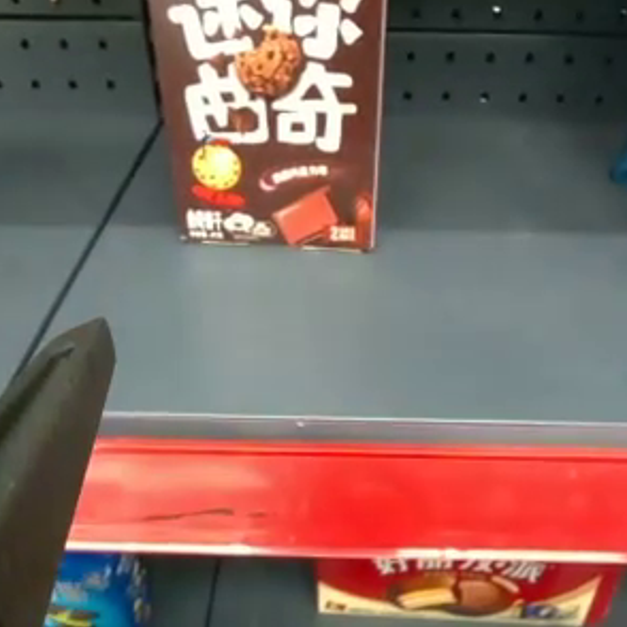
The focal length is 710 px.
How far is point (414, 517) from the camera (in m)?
0.24
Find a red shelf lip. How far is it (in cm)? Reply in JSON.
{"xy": [184, 495], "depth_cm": 23.8}
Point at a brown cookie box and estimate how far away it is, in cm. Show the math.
Location: (265, 45)
Endpoints: (165, 117), (378, 117)
Apparent size = 378 - 165 = 213 px
True size ≈ 8.5 cm
Depth = focal length * true size / apparent size = 710 * 8.5 / 213 = 28.3 cm
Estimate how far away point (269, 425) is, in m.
0.24
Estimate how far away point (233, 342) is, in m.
0.27
